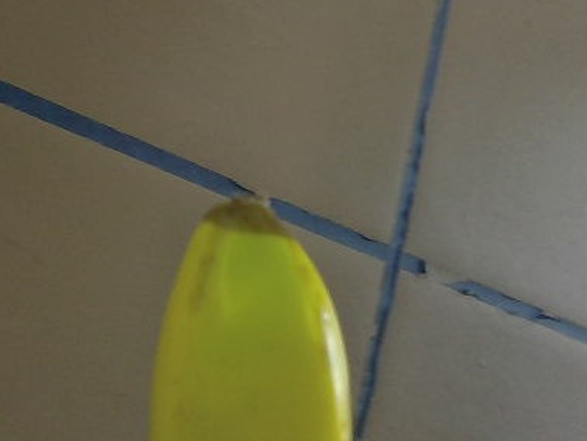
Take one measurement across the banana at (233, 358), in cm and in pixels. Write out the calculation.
Physical span ≈ 3.6 cm
Opposite edges: (156, 358), (345, 358)
Span in pixels = 345 − 156 = 189 px
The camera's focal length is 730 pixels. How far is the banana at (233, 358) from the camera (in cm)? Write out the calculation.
Depth = focal length × physical span / span in pixels = 730 × 3.6 / 189 = 13.9 cm
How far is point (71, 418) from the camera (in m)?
0.336
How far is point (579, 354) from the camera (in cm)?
48.3
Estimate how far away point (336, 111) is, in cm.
41.6
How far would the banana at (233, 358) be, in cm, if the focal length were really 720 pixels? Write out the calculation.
Depth = focal length × physical span / span in pixels = 720 × 3.6 / 189 = 13.7 cm
